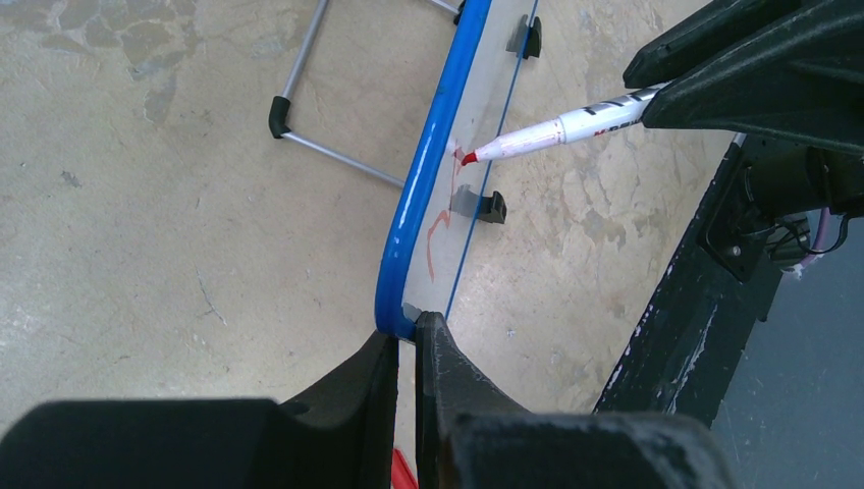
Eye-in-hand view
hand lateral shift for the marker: Right: 6 cm.
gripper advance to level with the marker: 4 cm.
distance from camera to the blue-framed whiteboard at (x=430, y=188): 9 cm.
